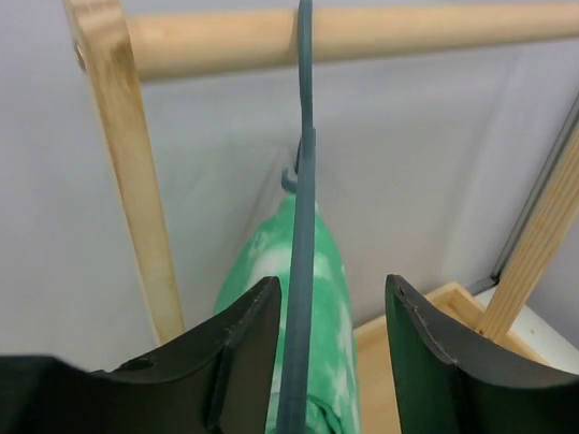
If the rod at (174, 44) gets towed away from the middle of the image, which side goes first, left or right? -> left
Does the rod at (174, 44) lie within pixel columns width / 2 to width? -> no
